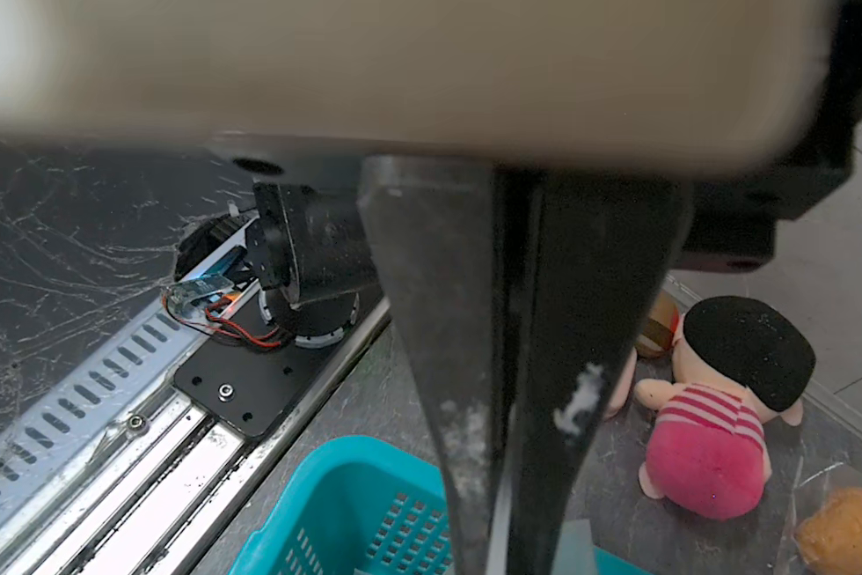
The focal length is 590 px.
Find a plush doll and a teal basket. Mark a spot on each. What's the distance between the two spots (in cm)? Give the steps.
Plush doll: at (744, 360), depth ≈ 48.3 cm
Teal basket: at (357, 514), depth ≈ 33.7 cm
Gap across the image ≈ 28.7 cm
Depth gap = 48.3 - 33.7 = 14.6 cm
Total distance = √(gap across the image² + depth gap²) = √(28.7² + 14.6²) = 32.2 cm
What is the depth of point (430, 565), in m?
0.360
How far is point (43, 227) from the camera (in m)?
0.409
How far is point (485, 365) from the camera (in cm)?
8.4
